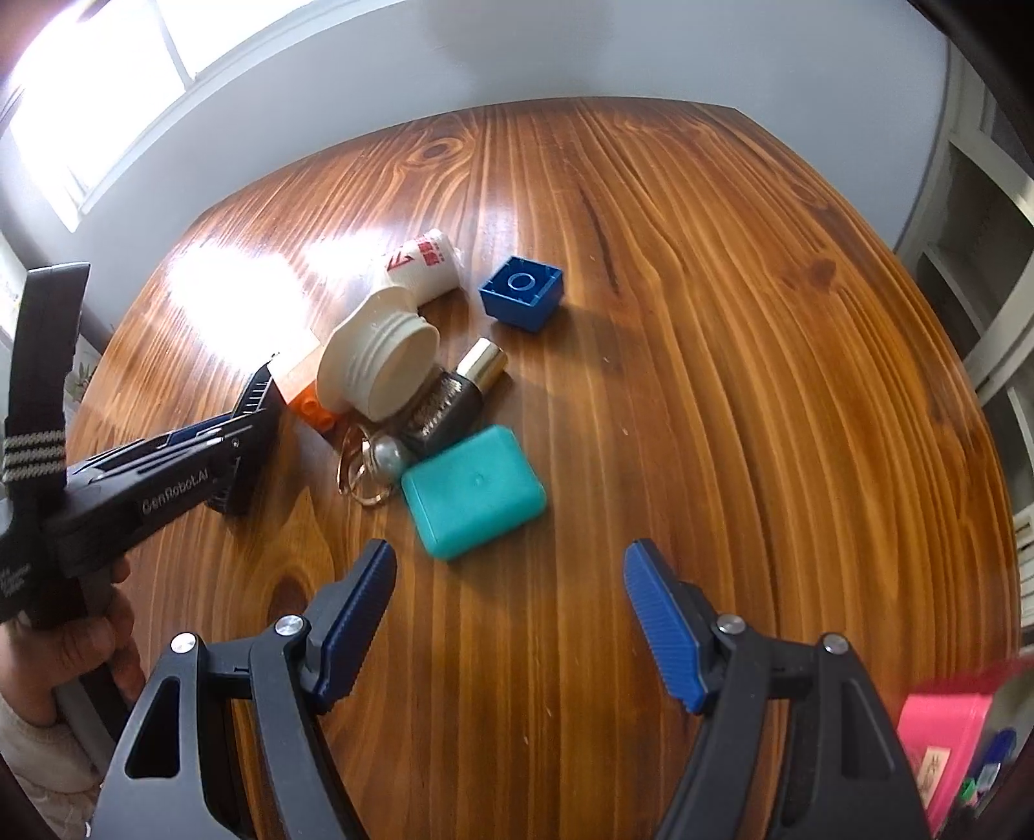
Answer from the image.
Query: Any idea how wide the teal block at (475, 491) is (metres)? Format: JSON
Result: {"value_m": 0.050}
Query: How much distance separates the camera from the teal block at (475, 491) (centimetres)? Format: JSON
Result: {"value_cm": 14.9}
